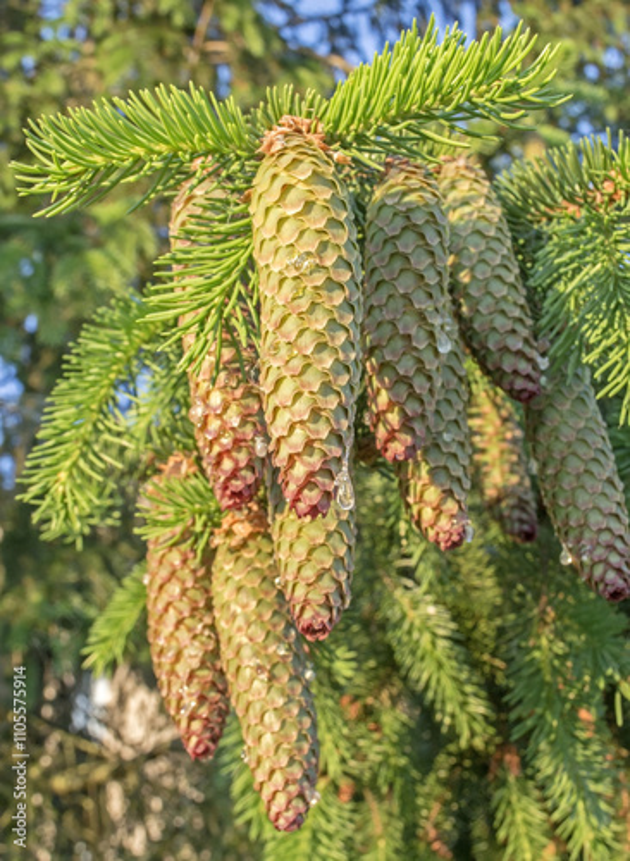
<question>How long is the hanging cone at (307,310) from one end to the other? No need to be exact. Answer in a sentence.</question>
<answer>The longest measurement of the hanging cone at (307,310) is around 12 cm.</answer>
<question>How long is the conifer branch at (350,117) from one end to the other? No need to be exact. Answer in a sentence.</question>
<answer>The longest measurement of the conifer branch at (350,117) is around 17 cm.</answer>
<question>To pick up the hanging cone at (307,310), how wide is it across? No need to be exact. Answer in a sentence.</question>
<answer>To fit around the hanging cone at (307,310), the fingers should spread 3 cm.</answer>
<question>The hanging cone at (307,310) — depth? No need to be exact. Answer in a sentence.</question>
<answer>The distance from the camera to the hanging cone at (307,310) is 38 cm.</answer>
